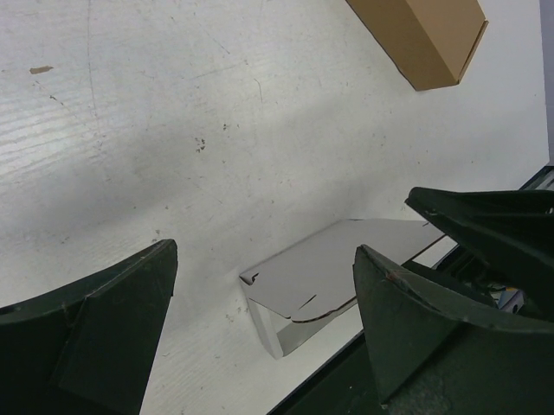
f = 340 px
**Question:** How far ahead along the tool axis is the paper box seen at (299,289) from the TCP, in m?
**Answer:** It's 0.025 m.

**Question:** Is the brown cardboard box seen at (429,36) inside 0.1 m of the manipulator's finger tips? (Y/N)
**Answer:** N.

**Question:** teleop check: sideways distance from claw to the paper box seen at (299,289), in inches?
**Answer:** Close to 0.8 in to the right.

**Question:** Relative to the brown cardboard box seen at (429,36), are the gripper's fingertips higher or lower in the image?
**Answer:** In the image, the gripper's fingertips appear lower than the brown cardboard box seen at (429,36).

